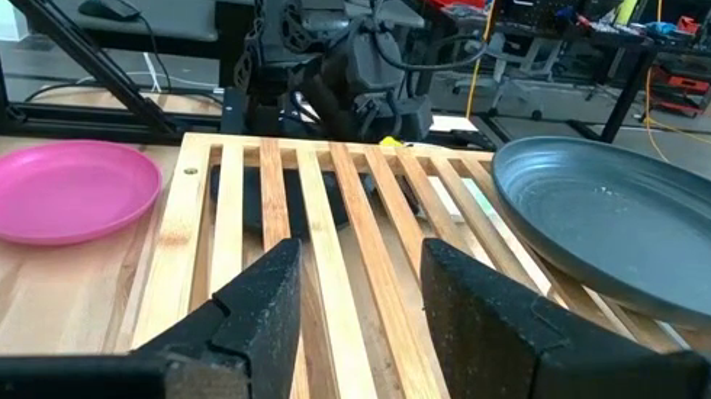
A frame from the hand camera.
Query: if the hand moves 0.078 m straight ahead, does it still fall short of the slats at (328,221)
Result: Yes.
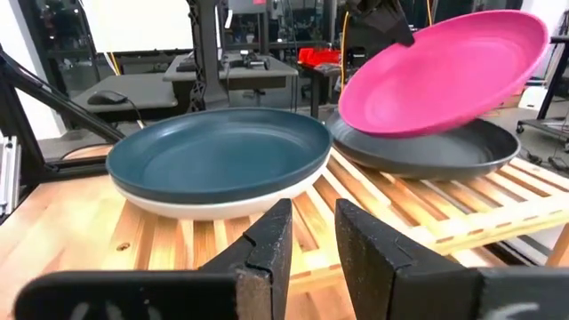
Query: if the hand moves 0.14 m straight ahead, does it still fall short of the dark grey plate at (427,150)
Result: Yes.
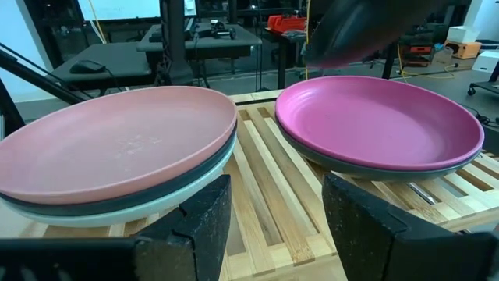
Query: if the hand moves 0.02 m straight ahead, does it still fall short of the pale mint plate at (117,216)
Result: Yes.
